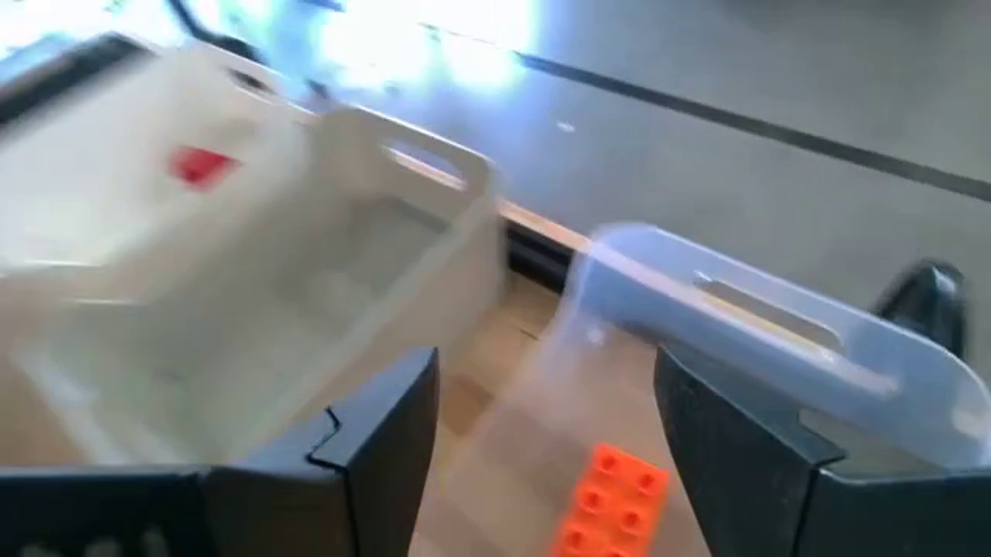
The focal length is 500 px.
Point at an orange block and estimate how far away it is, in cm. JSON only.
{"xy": [618, 494], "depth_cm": 19.4}
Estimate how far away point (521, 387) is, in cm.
25.9
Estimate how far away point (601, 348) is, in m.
0.26
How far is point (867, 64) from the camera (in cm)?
171.0
